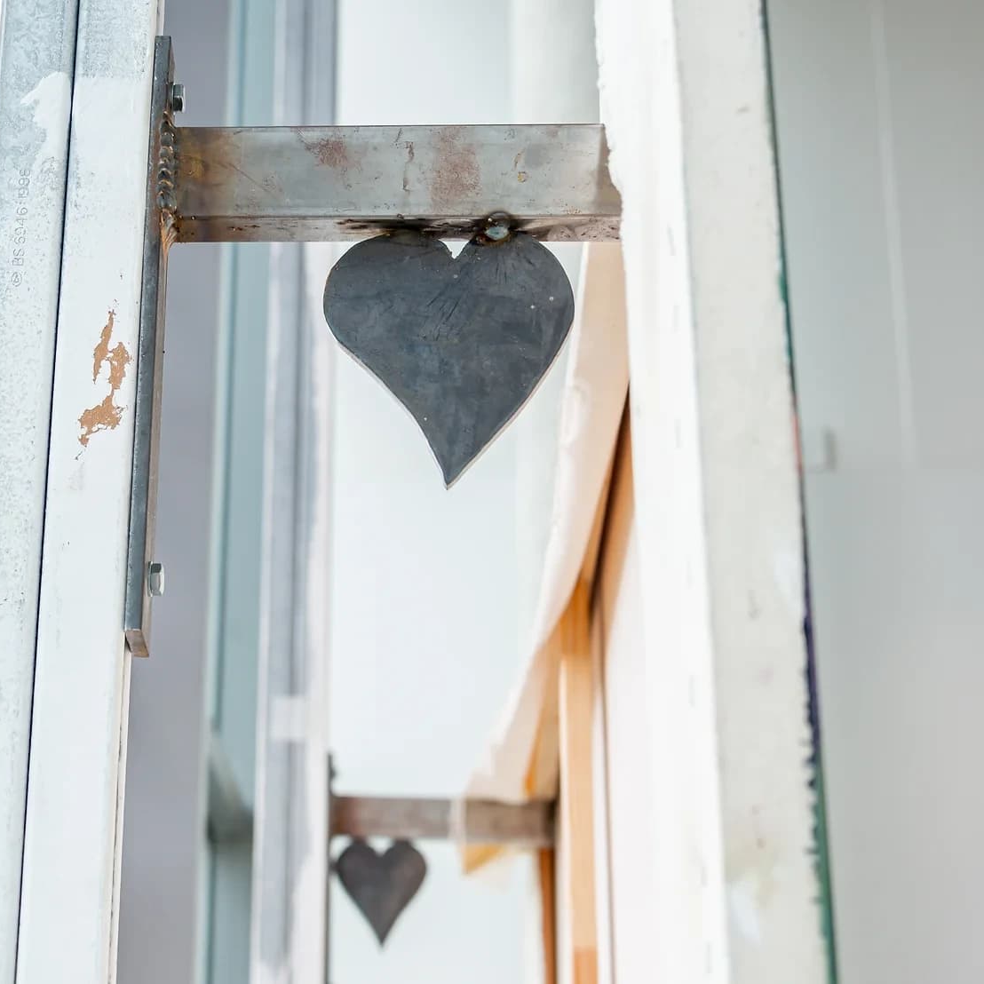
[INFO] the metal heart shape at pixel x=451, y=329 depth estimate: 99 centimetres.
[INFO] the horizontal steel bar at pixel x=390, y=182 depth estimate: 99 centimetres.
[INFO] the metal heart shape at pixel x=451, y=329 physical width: 11 centimetres.
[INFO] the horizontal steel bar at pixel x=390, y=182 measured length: 20 centimetres.
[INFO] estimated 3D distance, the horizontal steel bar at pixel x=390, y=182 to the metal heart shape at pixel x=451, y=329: 7 centimetres.
